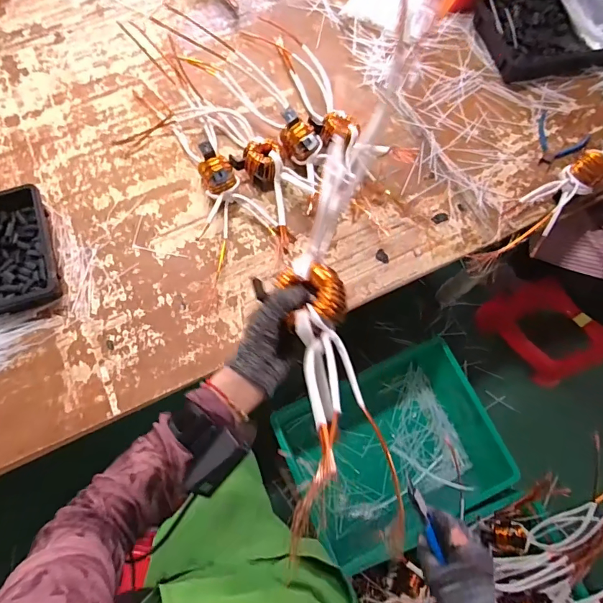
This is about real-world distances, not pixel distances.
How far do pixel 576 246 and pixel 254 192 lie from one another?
0.816 metres

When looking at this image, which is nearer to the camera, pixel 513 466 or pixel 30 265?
pixel 30 265

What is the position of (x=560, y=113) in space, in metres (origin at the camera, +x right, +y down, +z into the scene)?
(0.604, -0.439, 0.985)

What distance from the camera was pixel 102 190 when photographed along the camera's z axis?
2.940 ft

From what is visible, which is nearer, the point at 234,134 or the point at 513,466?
the point at 234,134

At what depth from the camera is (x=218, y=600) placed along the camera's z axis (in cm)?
32.5

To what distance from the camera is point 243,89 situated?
3.220 ft

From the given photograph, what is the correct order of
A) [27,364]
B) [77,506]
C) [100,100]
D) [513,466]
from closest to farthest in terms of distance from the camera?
[77,506], [27,364], [100,100], [513,466]

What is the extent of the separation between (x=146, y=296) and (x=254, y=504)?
43.7cm

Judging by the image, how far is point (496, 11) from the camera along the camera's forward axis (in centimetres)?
101.0

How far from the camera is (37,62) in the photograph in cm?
99.7

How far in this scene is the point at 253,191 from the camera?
2.958 feet

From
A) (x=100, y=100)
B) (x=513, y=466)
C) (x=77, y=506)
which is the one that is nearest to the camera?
(x=77, y=506)

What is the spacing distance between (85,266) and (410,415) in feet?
3.314

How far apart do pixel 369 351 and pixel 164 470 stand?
122.1 cm

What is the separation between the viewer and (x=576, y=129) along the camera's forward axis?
38.52 inches

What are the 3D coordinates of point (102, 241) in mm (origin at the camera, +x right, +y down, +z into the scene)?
(-410, -123, 856)

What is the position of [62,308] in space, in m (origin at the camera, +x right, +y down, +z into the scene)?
(-0.462, 0.014, 0.805)

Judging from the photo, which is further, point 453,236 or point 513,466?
point 513,466

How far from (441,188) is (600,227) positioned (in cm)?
43.3

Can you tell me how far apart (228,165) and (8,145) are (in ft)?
1.719

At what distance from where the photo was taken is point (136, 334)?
0.798 meters

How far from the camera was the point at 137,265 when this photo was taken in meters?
0.843
